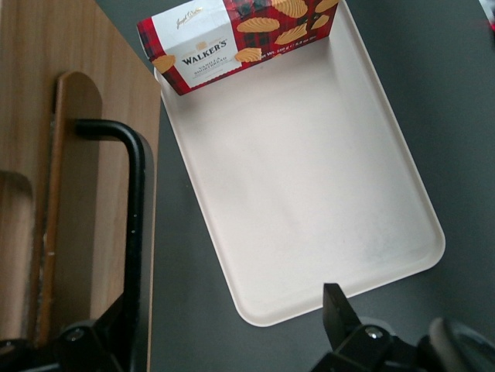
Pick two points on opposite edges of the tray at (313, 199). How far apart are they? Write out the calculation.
Real span ≈ 31.7 cm
Edges: (260, 64), (349, 296)
Span in the image = √((349 − 260)² + (296 − 64)²) = 248 px
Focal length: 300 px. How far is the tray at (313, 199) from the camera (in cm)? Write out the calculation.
Depth = focal length × real span / span in the image = 300 × 31.7 / 248 = 38.3 cm
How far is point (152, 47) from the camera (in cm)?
29.7
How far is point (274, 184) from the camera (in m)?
0.383
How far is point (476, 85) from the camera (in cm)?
37.3
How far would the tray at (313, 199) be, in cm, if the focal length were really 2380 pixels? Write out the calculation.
Depth = focal length × real span / span in the image = 2380 × 31.7 / 248 = 304.2 cm
